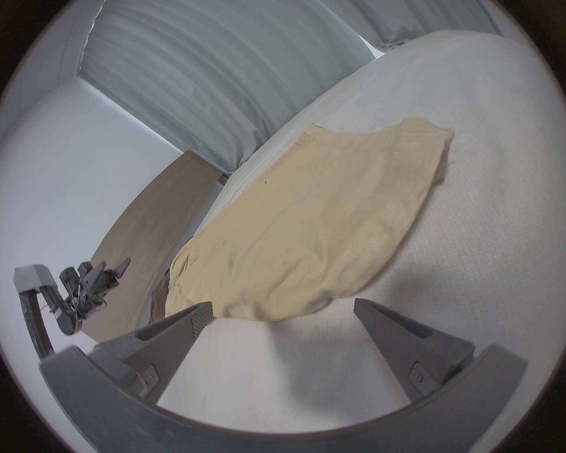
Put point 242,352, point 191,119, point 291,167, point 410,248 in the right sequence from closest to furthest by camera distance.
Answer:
point 410,248 < point 242,352 < point 291,167 < point 191,119

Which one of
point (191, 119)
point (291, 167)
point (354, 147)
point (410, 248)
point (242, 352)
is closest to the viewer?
point (410, 248)

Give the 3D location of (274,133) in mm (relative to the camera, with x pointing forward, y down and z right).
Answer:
(1016, -685, -53)

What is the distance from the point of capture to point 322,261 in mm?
93

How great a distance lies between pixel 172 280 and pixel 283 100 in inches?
44.40

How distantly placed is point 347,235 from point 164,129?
1.590 m

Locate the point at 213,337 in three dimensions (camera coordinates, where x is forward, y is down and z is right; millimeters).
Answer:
(158, 140, -87)

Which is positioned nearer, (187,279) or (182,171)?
(187,279)

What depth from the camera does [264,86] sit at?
76.6 centimetres

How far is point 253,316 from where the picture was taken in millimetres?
113

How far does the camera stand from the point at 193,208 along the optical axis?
1012mm

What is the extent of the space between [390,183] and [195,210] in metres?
1.174

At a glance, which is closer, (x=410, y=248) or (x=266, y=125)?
(x=410, y=248)

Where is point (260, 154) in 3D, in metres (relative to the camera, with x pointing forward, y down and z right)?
(0.781, -0.396, -0.116)

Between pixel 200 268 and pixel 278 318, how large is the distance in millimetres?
250

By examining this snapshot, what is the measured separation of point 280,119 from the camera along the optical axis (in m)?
0.930

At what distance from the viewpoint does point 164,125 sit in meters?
0.940

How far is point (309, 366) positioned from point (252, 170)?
2.060ft

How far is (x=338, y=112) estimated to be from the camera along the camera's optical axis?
278 millimetres

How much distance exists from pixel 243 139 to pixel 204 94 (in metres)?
0.453

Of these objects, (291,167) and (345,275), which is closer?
(345,275)

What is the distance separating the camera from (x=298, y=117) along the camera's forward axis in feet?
2.199

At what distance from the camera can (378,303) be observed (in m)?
0.066
